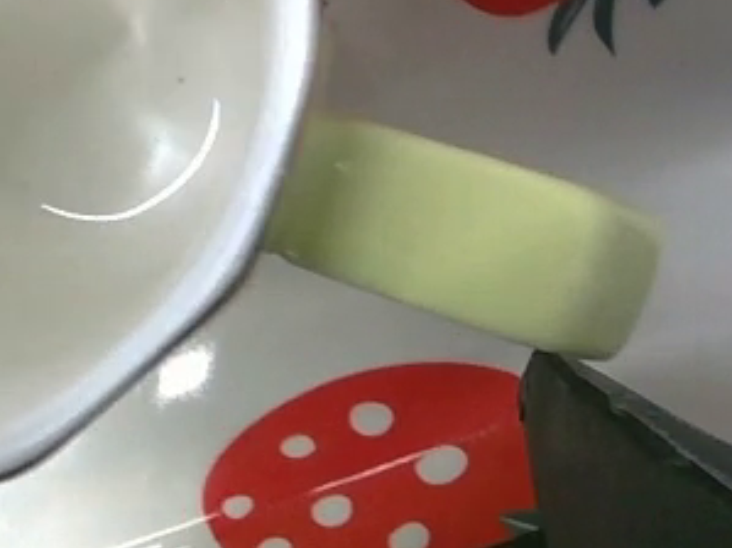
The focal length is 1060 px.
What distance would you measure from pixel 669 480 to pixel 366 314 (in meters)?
0.100

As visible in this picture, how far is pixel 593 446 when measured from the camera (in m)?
0.126

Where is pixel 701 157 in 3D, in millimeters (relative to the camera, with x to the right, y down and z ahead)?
(59, -21, 196)

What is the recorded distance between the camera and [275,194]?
0.273ft

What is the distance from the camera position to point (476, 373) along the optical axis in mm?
200

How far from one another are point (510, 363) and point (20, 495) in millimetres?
97

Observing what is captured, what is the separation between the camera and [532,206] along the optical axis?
0.096 m

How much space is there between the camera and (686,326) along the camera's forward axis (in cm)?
19.9

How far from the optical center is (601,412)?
124 millimetres

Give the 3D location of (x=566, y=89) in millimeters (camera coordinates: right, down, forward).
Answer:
(35, -33, 195)

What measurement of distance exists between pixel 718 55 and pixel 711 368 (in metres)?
0.056

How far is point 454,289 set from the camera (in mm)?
98

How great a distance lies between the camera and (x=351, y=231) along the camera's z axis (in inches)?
3.83

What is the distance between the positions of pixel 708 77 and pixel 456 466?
0.083m

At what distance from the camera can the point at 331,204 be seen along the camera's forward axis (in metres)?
0.097

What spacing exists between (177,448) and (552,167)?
8.7cm

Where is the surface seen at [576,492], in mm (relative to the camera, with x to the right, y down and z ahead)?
(25, 26, 131)

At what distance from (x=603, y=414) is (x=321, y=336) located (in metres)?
0.084
